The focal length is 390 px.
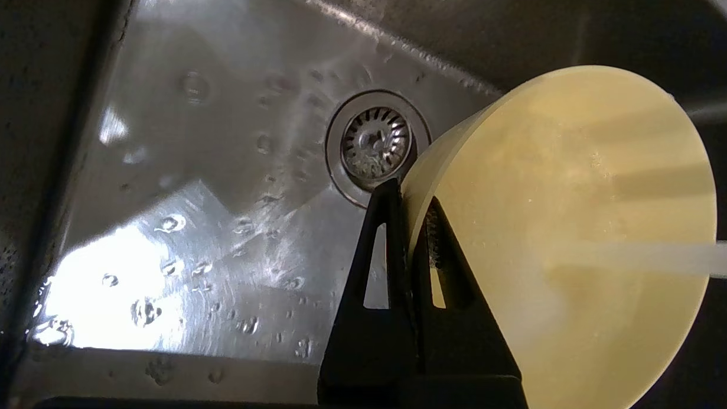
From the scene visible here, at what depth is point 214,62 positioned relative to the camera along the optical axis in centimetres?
28.5

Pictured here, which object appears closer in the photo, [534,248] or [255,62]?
[534,248]

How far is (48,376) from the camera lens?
0.26 m

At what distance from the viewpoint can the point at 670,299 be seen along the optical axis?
0.14 metres

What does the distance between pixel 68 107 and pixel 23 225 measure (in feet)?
0.24

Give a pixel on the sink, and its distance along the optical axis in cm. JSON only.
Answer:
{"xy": [209, 169], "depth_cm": 29.0}

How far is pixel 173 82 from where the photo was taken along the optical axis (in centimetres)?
27.5

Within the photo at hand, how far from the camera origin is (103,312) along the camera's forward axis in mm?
272

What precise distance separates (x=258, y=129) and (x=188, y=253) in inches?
4.33

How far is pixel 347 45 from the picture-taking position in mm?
329

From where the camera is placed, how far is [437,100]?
37.6 cm

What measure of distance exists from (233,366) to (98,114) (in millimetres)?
215

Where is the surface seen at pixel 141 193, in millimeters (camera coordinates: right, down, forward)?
(-160, -8, 274)

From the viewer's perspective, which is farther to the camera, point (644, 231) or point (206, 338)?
point (206, 338)

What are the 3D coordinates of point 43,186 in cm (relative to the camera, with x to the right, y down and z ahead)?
(-19.2, -1.1, 22.7)

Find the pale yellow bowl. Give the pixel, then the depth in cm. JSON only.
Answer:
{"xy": [569, 229], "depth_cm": 17.0}

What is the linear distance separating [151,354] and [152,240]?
0.290 feet

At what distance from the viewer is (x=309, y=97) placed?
31.7 cm
